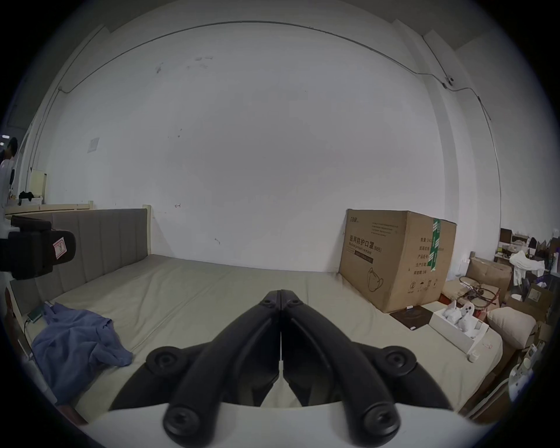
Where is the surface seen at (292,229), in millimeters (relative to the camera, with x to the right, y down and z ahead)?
(90, 33, 1156)

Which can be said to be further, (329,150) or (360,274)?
(329,150)

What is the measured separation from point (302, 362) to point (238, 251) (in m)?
1.113

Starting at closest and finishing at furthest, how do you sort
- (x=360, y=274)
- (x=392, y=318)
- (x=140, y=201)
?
(x=392, y=318)
(x=360, y=274)
(x=140, y=201)

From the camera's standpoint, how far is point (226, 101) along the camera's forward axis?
3.334 feet

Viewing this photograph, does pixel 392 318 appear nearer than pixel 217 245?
Yes

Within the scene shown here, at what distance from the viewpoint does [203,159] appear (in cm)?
105.0

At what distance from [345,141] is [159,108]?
5.278 feet

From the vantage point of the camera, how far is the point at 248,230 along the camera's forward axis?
1.126 m

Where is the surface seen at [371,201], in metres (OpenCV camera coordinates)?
(0.733, -0.178, 1.189)

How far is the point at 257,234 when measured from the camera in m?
1.134

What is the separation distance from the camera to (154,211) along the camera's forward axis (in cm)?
103.9

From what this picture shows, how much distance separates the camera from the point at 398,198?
47.44 inches

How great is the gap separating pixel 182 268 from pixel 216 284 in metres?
0.305

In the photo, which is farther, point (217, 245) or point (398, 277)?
point (217, 245)

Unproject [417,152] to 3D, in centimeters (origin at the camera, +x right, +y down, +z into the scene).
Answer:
(137.4, -71.7, 117.2)

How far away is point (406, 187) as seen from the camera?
1204 millimetres

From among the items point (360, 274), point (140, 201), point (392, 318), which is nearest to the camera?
point (392, 318)

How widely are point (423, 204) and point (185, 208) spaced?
6.963ft

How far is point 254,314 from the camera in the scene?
7.9cm

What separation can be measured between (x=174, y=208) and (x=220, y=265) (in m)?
0.541

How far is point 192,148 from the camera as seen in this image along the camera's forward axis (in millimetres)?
1031

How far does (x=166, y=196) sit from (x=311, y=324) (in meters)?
1.327
